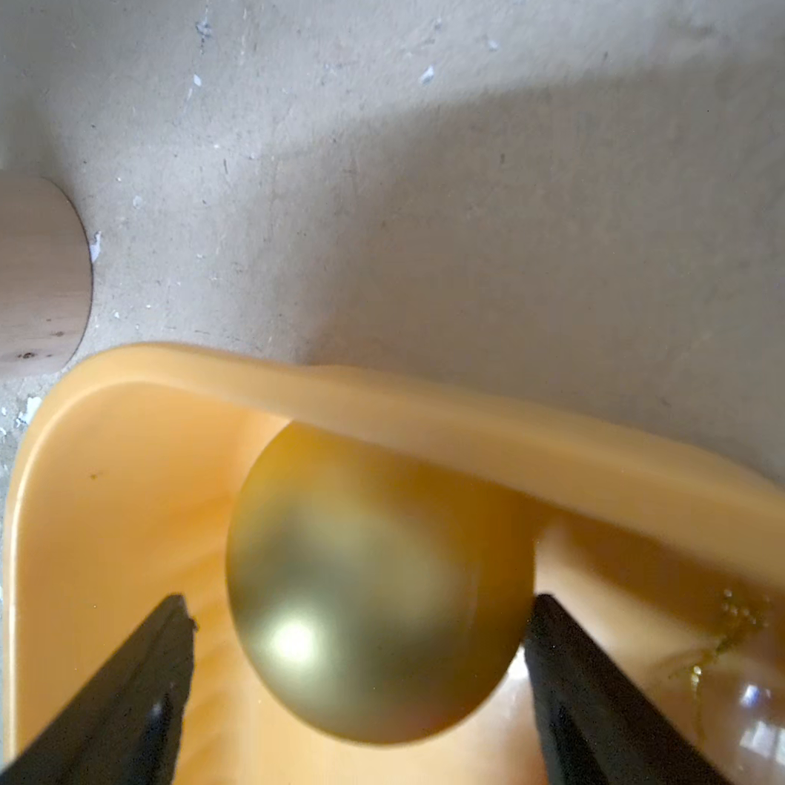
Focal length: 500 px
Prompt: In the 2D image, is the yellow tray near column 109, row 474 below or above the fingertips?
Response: Above.

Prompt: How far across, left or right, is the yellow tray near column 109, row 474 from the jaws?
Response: Left: 5.5 cm.

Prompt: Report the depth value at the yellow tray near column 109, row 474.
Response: 11.0 cm.

